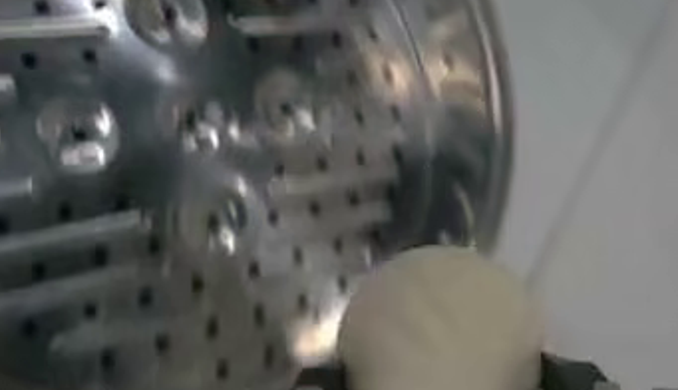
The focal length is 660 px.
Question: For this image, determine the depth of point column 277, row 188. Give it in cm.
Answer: 35.2

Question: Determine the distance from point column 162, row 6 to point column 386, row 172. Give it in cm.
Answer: 14.3

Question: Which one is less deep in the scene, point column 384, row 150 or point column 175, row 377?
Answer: point column 175, row 377

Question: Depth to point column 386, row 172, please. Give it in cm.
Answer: 37.5

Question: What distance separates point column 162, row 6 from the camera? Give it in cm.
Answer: 34.0

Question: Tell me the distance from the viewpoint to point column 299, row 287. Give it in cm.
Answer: 35.4

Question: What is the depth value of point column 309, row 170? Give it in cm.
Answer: 35.9

